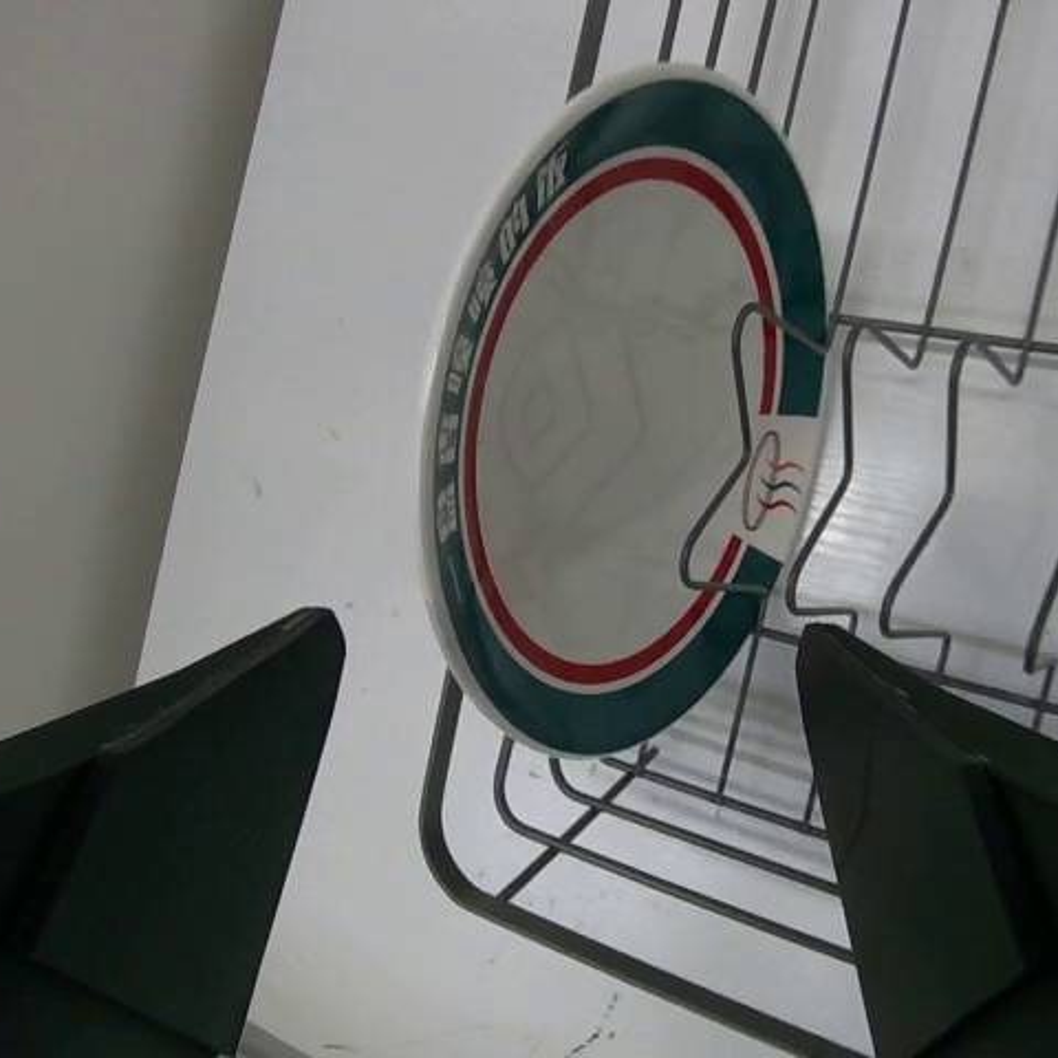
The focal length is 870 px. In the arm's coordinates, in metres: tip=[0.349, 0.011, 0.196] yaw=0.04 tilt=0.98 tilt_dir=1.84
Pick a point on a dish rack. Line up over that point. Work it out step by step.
Dish rack: at (1056, 508)
Spot straight below the gripper: (721, 614)
Error right in the image ≈ 0.107 m
Error up in the image ≈ 0.036 m
Image right, in the arm's axes = (cos(yaw), sin(yaw)) = (cos(0.04), sin(0.04)) = (0.999, 0.040)
Image up, in the arm's axes = (-sin(yaw), cos(yaw)) = (-0.040, 0.999)
Move = error right * image right + error up * image up = 0.107 * (0.999, 0.040) + 0.036 * (-0.040, 0.999) = (0.105, 0.040) m
New position = tip + move = (0.349, 0.011) + (0.105, 0.040) = (0.454, 0.051) m
Length of the move = sqrt(0.105^2 + 0.040^2) = 0.112 m
Lined up to begin with (within 0.02 m)? 0.112 >= 0.02, so no
